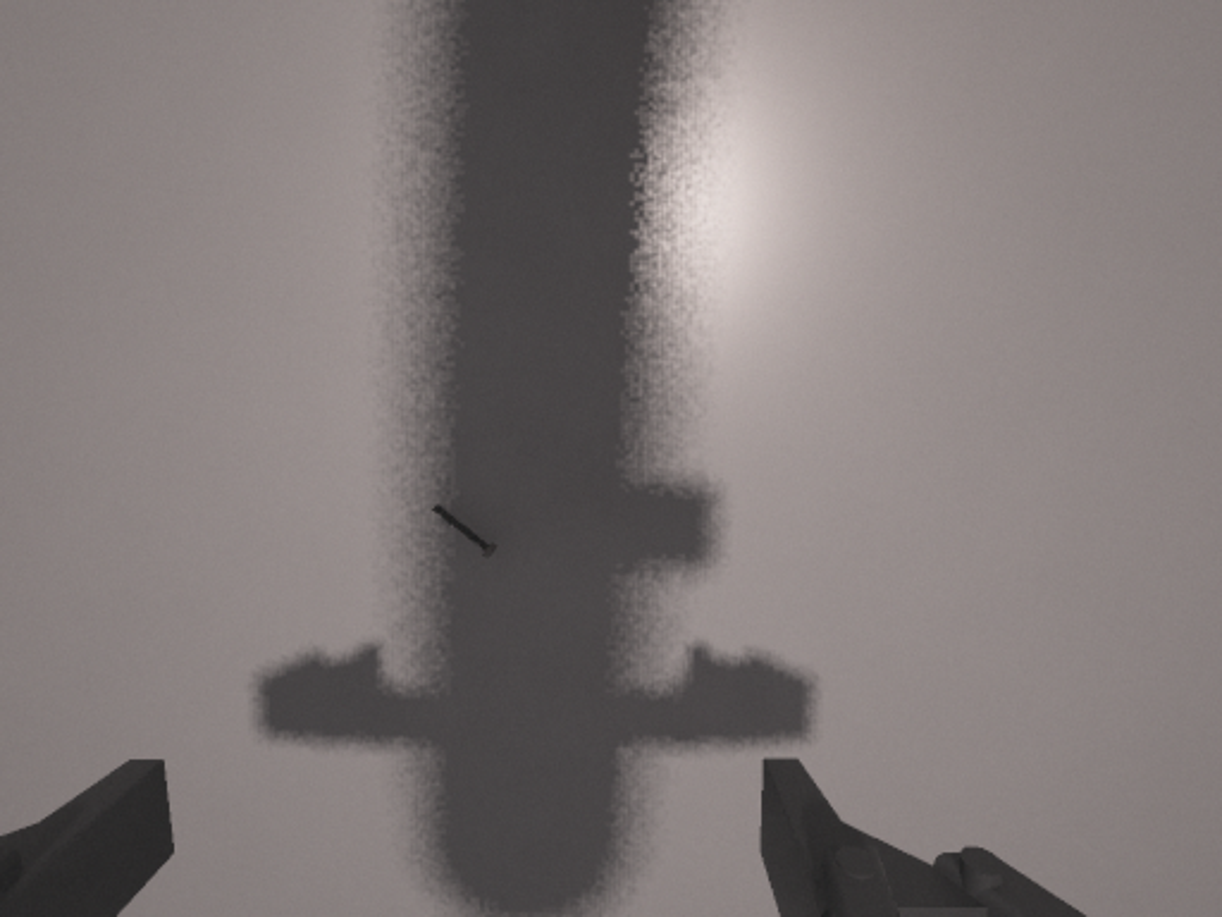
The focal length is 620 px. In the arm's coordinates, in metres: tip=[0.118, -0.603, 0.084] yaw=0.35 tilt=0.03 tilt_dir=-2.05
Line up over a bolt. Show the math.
Bolt: pixel (461, 528)
Where the gripper would land: (544, 584)
Gap right in the image ≈ -0.025 m
Gap up in the image ≈ 0.019 m
Image right, in the arm's axes = (cos(yaw), sin(yaw)) = (cos(0.35), sin(0.35)) = (0.939, 0.343)
Image up, in the arm's axes = (-sin(yaw), cos(yaw)) = (-0.343, 0.939)
Move = gap right × image right + gap up × image up = -0.025 × (0.939, 0.343) + 0.019 × (-0.343, 0.939) = (-0.030, 0.009) m
Goal = tip + move = (0.118, -0.603) + (-0.030, 0.009) = (0.088, -0.594) m
Distance to move = √((-0.030)² + 0.009²) = 0.031 m
Lined up already (within 0.02 m)? 0.031 ≥ 0.02, so no
